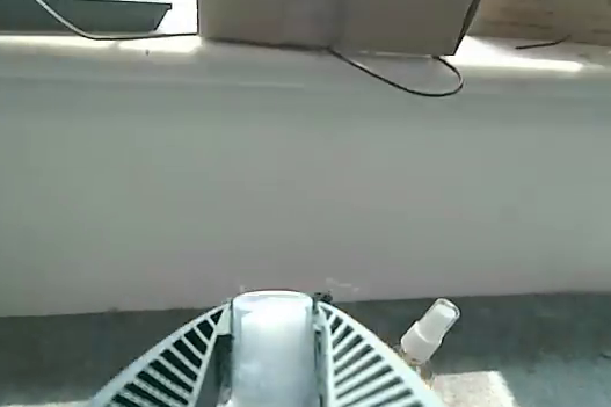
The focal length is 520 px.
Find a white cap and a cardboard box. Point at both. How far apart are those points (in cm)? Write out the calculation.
White cap: at (422, 340), depth ≈ 35.4 cm
Cardboard box: at (275, 4), depth ≈ 34.0 cm
Gap in the image plane ≈ 24.2 cm
Depth gap = 35.4 − 34.0 = 1.4 cm
Distance = √(gap in the image plane² + depth gap²) = √(24.2² + 1.4²) = 24.2 cm
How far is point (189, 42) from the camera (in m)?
0.366
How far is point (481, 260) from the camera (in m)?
0.561
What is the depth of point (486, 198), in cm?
51.3
